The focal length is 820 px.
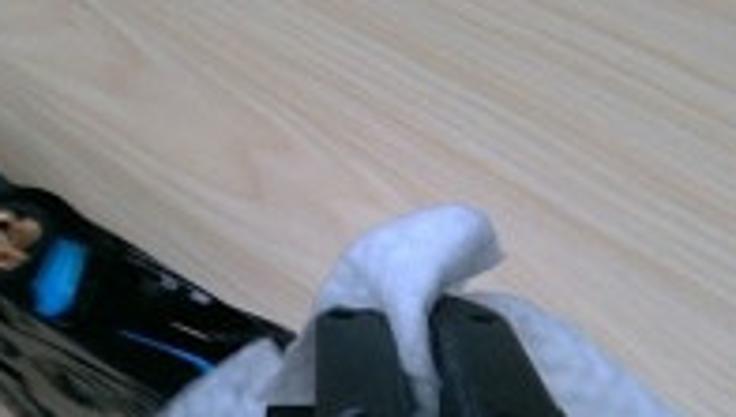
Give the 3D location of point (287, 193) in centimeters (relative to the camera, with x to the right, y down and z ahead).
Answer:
(-2.4, -0.4, 24.5)

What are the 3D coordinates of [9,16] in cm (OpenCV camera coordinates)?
(-14.3, -7.6, 32.7)

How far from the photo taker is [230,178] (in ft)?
0.82

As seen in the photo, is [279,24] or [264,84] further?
[279,24]

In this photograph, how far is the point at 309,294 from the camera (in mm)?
215

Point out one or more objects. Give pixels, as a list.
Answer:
- white wipe [580, 415]

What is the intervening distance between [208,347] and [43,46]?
227 mm

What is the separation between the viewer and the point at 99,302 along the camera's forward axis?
13.4 cm

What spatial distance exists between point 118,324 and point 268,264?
98 mm

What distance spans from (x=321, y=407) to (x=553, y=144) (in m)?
0.19

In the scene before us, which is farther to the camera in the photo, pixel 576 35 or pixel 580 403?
pixel 576 35

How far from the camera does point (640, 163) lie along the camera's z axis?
0.25m

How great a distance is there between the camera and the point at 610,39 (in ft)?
0.96

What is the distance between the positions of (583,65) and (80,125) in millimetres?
169

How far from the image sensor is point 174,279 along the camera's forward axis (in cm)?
13.4

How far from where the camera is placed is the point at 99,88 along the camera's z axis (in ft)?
0.95

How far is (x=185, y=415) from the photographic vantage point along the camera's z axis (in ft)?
0.38

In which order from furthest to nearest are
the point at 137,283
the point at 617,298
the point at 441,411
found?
the point at 617,298 → the point at 137,283 → the point at 441,411
